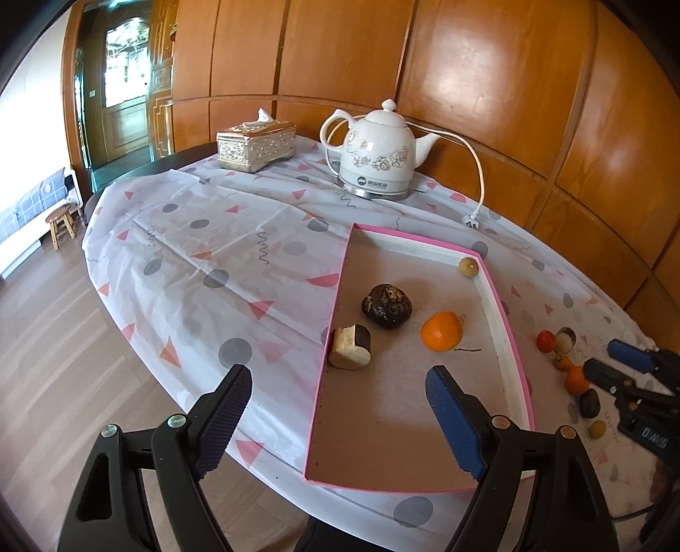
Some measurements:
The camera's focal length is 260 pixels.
How wide is the dark lumpy fruit seen at (x=386, y=305), so I know how far to open the claw?
2 in
Quick one: the white ceramic kettle or the dark lumpy fruit seen at (x=386, y=305), which is farther out from the camera?
The white ceramic kettle
Is it the silver tissue box or the tray that's closer to the camera?
The tray
